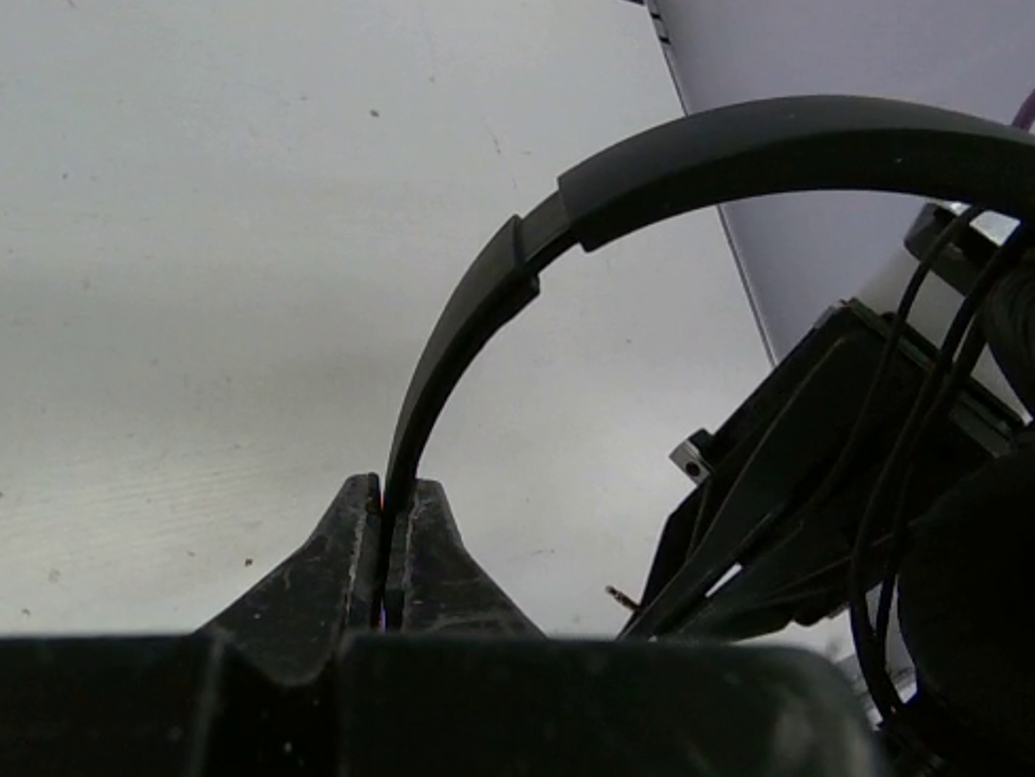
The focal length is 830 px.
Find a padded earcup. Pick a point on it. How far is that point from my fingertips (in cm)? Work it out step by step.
Where the fingertips would meet: pixel (398, 497), depth: about 14.9 cm
Padded earcup: pixel (1006, 545), depth: about 16.6 cm
Ahead = object depth - fingertip depth = 16.6 - 14.9 = 1.7 cm
Right of the fingertips: about 12.2 cm
Down from the fingertips: about 1.2 cm
Straight-line distance = sqrt(ahead^2 + right^2 + down^2) = sqrt(1.7^2 + 12.2^2 + 1.2^2) = 12.4 cm
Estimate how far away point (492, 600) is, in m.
0.091
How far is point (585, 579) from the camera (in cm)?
57.4
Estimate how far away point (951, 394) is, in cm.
21.3
